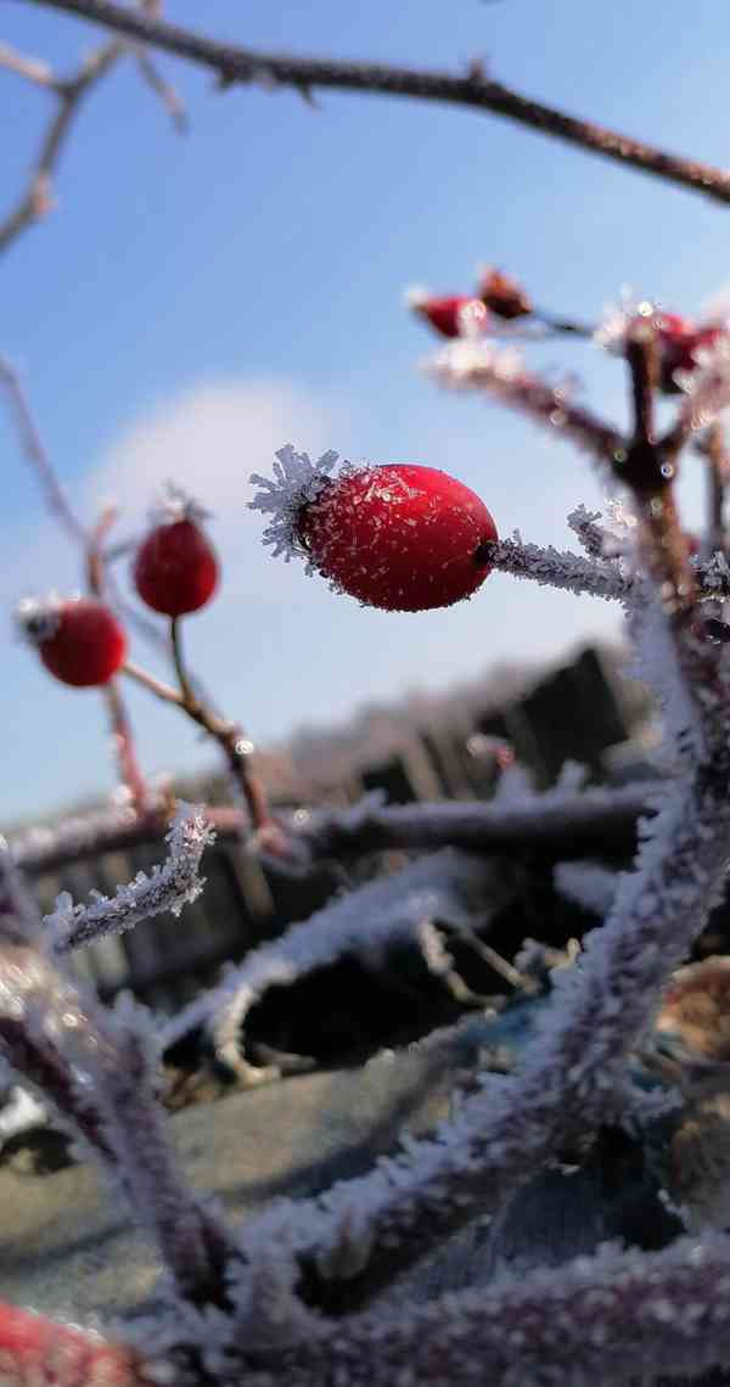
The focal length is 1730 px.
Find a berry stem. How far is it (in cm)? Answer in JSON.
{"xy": [111, 686], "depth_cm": 26.4}
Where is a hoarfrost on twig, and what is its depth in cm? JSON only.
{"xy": [139, 891], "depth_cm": 13.5}
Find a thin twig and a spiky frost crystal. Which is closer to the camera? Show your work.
Thin twig: at (377, 831), depth ≈ 25.4 cm
Spiky frost crystal: at (288, 497), depth ≈ 13.4 cm
Depths: 13.4 < 25.4
Closer: spiky frost crystal
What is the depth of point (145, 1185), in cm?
12.7
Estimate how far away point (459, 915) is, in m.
0.238
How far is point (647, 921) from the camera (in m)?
0.129
